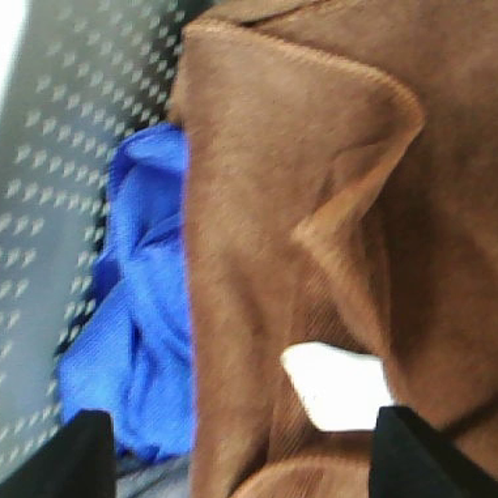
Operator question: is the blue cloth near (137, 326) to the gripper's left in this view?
yes

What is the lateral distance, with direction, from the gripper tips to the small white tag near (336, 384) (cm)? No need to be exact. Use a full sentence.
Compared with the fingertips, the small white tag near (336, 384) sits off to the side by 3 cm to the right.

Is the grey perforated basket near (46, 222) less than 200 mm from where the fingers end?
yes

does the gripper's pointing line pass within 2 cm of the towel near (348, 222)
no

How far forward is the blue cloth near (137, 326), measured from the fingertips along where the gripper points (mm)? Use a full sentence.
In the gripper's forward direction, the gap from the tips to the blue cloth near (137, 326) measures 128 mm.

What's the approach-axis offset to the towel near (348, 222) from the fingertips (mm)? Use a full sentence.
The remaining forward travel before the fingers are even with the towel near (348, 222) is 43 mm.

